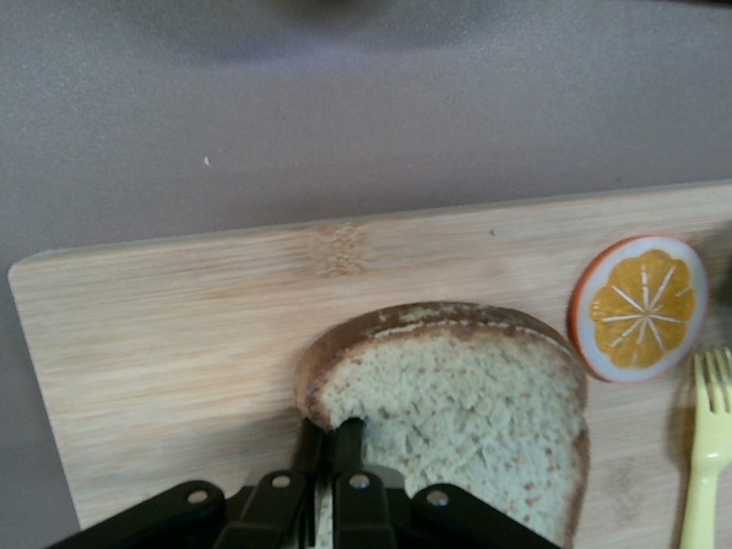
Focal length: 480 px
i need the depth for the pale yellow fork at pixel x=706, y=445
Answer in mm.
approx. 193 mm

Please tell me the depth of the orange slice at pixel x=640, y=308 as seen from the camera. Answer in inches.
approx. 7.0 in

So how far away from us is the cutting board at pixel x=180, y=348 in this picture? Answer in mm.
approx. 152 mm

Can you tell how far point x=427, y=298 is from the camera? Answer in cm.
approx. 16.4 cm

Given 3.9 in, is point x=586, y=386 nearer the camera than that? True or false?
false

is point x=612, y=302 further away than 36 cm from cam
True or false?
false

